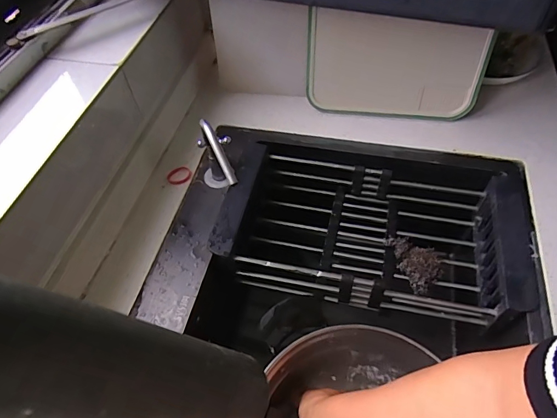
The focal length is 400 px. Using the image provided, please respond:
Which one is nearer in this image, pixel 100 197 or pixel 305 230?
pixel 100 197

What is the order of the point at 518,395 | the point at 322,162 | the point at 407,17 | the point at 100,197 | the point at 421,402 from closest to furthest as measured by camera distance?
1. the point at 518,395
2. the point at 421,402
3. the point at 407,17
4. the point at 100,197
5. the point at 322,162

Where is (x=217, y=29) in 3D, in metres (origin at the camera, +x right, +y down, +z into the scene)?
(-0.093, -0.274, 0.614)

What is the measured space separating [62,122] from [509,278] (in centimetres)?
53.3

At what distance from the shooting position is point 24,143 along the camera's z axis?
1.386 feet

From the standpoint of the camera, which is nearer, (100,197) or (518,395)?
(518,395)

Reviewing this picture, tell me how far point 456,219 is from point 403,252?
0.115 metres

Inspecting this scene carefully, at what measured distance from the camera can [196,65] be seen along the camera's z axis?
0.702 metres

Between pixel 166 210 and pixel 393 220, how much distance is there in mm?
330

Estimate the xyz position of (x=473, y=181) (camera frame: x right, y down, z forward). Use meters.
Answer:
(0.276, -0.039, 0.567)

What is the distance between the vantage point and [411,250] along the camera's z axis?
1.832ft

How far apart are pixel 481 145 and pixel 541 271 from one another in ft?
0.667

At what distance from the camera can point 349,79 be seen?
0.580 metres

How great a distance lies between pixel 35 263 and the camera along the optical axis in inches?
19.09

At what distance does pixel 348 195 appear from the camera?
635 mm

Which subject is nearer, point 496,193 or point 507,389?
point 507,389

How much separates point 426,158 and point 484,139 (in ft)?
0.308

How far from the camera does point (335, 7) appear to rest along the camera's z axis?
0.470m

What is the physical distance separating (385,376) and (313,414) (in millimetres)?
140

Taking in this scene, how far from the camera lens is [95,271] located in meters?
0.483

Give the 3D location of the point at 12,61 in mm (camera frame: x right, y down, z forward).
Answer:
(-322, -178, 485)

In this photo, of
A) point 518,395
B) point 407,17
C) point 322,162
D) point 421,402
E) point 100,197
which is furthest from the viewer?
point 322,162

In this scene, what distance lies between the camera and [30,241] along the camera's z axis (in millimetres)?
485
